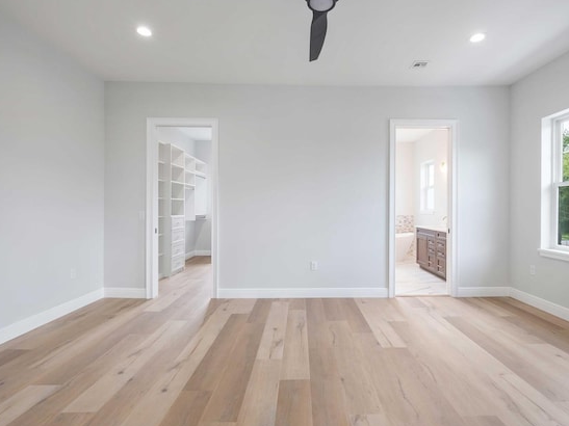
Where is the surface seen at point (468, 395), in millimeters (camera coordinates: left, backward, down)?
(-1149, -1688, 1135)

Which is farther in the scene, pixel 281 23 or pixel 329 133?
pixel 329 133

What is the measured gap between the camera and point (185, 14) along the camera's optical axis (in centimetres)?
242

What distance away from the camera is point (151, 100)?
3.80 m

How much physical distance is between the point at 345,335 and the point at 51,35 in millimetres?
3959

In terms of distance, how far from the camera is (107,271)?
12.7 ft

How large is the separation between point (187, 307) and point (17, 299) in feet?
4.91

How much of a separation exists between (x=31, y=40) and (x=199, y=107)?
160 centimetres

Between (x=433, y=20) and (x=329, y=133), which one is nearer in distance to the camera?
(x=433, y=20)

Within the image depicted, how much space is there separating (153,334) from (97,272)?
61.5 inches

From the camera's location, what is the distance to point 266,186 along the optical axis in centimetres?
374

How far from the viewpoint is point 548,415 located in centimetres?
150

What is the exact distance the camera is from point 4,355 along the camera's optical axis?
239 centimetres

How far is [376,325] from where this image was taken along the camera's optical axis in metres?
2.78

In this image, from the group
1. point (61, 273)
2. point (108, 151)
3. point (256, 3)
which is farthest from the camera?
point (108, 151)

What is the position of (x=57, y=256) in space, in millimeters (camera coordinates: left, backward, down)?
(2373, -3168, 455)

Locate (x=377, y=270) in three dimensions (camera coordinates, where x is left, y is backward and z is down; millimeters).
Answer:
(-1240, -3679, 765)

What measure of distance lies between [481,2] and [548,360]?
2.82m

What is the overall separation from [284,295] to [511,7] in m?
3.62

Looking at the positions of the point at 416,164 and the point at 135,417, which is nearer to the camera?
the point at 135,417

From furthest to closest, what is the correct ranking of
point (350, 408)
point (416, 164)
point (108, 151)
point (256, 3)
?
point (416, 164), point (108, 151), point (256, 3), point (350, 408)

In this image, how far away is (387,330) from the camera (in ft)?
8.69

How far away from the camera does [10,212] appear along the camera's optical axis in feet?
8.78
